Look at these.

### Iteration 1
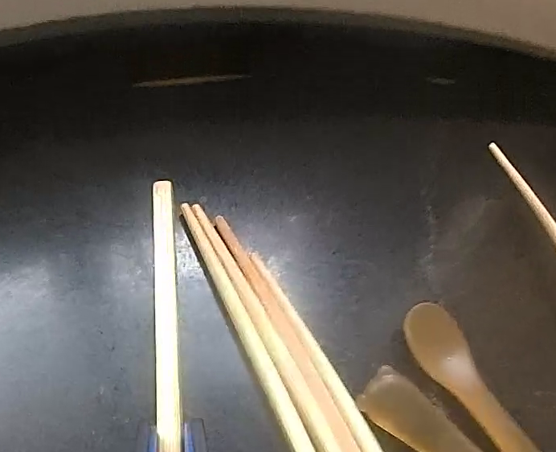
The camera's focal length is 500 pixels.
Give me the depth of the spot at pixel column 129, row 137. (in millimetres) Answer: 267
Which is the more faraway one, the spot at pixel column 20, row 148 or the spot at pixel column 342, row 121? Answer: spot at pixel column 342, row 121
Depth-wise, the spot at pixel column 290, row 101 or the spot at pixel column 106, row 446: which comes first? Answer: spot at pixel column 106, row 446
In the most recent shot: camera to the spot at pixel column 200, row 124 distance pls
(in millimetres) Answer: 279

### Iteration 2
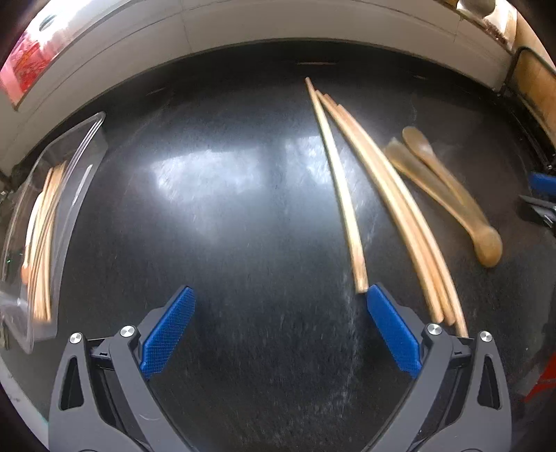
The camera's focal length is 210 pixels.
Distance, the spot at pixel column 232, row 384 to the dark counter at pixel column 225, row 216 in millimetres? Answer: 120
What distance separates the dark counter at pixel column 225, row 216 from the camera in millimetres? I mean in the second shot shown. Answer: 156
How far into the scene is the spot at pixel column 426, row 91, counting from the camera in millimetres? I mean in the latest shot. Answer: 230
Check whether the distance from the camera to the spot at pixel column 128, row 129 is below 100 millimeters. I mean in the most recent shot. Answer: No
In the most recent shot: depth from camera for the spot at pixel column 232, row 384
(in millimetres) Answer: 107
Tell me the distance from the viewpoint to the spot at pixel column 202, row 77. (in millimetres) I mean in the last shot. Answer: 253
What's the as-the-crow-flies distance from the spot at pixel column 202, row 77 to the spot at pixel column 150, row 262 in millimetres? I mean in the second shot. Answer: 280
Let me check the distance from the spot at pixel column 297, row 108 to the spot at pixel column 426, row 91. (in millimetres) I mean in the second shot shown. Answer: 237
